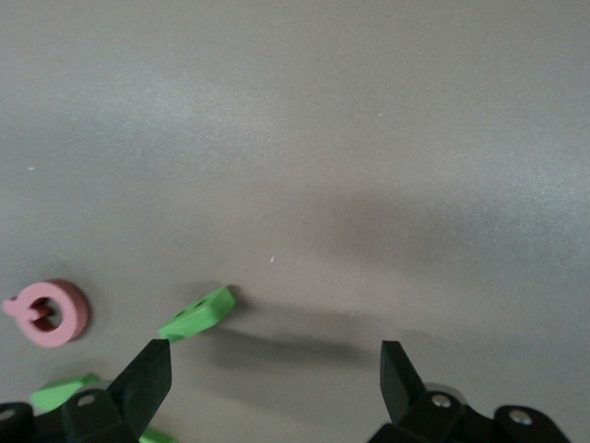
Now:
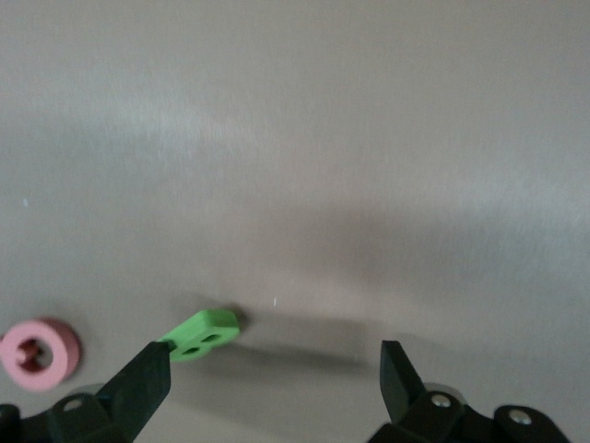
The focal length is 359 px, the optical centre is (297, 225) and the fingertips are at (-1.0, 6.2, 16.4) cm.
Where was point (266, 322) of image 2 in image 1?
[267, 304]
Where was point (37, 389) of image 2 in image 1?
[48, 345]
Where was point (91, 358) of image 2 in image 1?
[99, 319]
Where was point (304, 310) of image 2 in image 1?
[305, 294]
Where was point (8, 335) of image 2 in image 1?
[21, 295]
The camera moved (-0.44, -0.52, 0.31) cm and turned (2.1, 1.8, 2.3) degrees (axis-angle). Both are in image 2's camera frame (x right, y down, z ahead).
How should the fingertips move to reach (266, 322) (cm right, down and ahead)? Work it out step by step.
In image 1: (267, 304)
Lens distortion: small
With the camera's turn undone = (267, 304) rotated by (-2.1, -1.8, -2.3) degrees = (259, 320)
Disparity in x = 259 − 266 = -7 px, too small to triangulate
Depth by eye ≈ 16.1 cm
Right of the camera = (x − centre x) × depth / focal length = (266 − 297) × 16.1 / 359 = -1.4 cm
Down from the camera = (y − centre y) × depth / focal length = (322 − 225) × 16.1 / 359 = 4.4 cm
From the fingertips = (right, down, depth) − fingertips = (-1.4, 4.4, 16.1) − (-1.0, 6.2, 16.4) = (-0.4, -1.8, -0.3) cm
Would the fingertips close on that exact spot? no
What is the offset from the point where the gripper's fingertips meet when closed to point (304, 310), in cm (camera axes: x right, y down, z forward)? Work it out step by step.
In image 1: (305, 294)
Lens distortion: small
With the camera's turn undone = (305, 294) rotated by (-2.1, -1.8, -2.3) degrees = (297, 308)
Disparity in x = 297 − 304 = -7 px, too small to triangulate
Depth by eye ≈ 16.0 cm
Right of the camera = (x − centre x) × depth / focal length = (304 − 297) × 16.0 / 359 = 0.3 cm
Down from the camera = (y − centre y) × depth / focal length = (310 − 225) × 16.0 / 359 = 3.8 cm
From the fingertips = (right, down, depth) − fingertips = (0.3, 3.8, 16.0) − (-1.0, 6.2, 16.4) = (1.3, -2.4, -0.4) cm
Would the fingertips close on that exact spot? no
